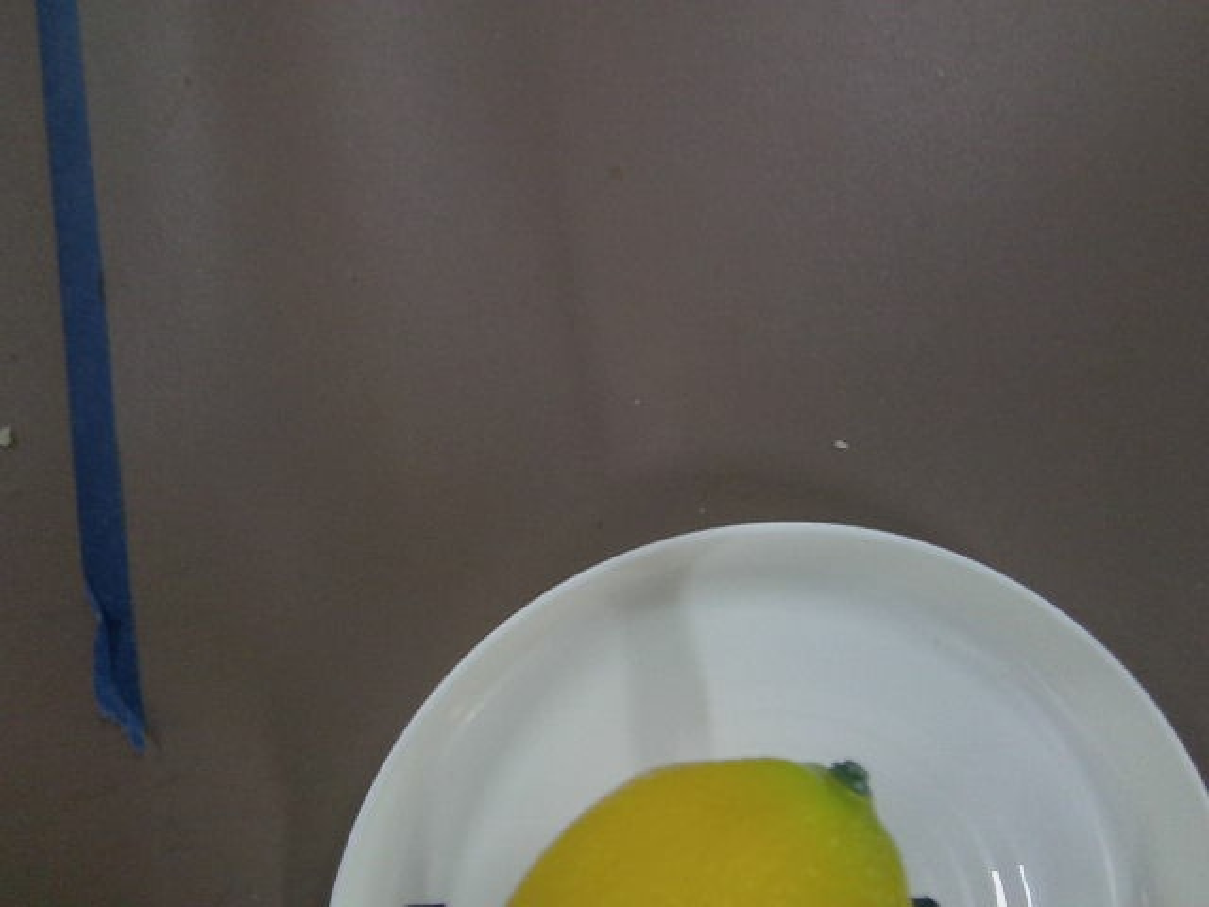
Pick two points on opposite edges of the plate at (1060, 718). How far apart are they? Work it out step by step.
Physical size ~ 14.9 cm
Edges: (416, 715), (1160, 715)
Apparent size = 1160 - 416 = 744 px
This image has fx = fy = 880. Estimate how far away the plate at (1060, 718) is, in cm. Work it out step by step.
Distance = focal length * physical size / apparent size = 880 * 14.9 / 744 = 17.6 cm
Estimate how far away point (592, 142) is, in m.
0.197
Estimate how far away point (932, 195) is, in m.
0.198
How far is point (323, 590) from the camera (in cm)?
19.1
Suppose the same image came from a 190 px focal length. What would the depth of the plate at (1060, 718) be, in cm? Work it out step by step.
Distance = focal length * physical size / apparent size = 190 * 14.9 / 744 = 3.8 cm
